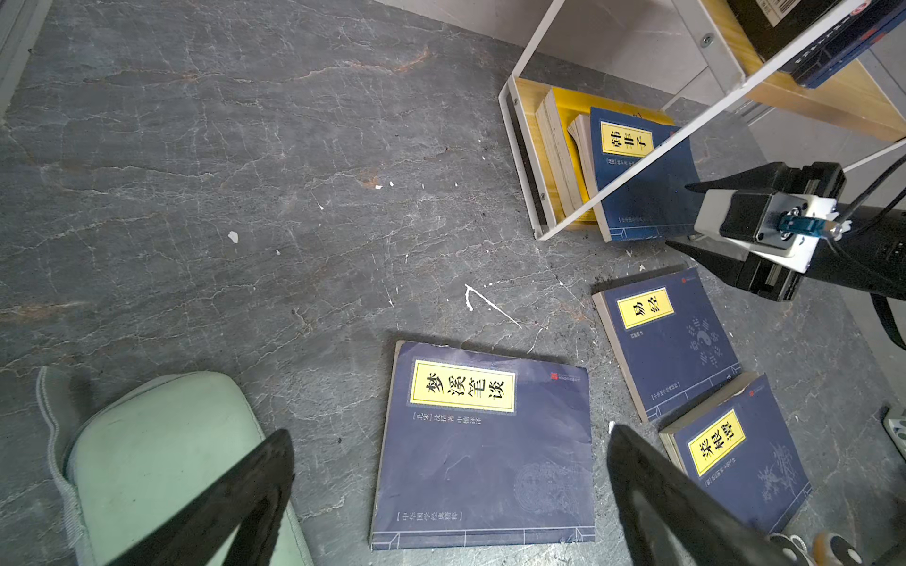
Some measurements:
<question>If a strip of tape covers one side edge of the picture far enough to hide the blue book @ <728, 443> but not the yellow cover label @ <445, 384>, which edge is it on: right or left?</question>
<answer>right</answer>
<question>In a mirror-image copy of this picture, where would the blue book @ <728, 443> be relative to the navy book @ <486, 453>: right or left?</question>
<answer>left</answer>
